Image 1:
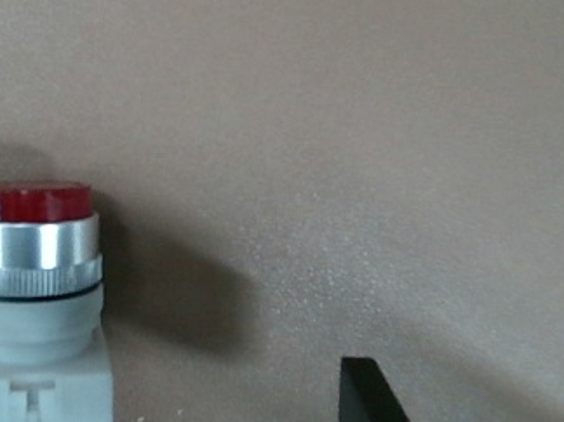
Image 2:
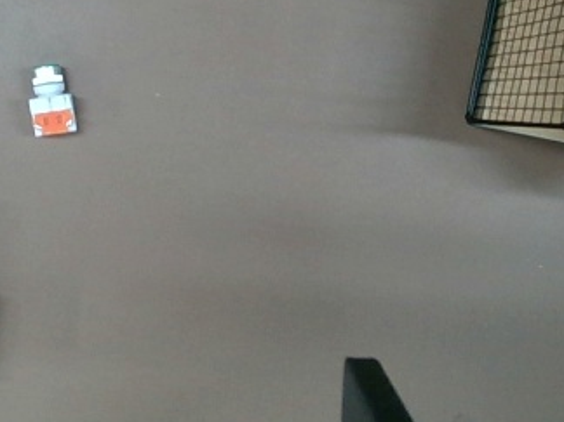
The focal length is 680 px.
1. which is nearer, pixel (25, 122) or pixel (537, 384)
pixel (25, 122)
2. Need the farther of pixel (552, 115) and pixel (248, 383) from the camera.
pixel (248, 383)
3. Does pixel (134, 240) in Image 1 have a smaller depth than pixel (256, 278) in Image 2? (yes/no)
yes
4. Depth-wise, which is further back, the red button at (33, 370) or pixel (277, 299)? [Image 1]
pixel (277, 299)
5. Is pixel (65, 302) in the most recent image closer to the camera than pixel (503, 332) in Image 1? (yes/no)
no
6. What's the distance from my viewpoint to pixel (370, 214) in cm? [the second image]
68.7
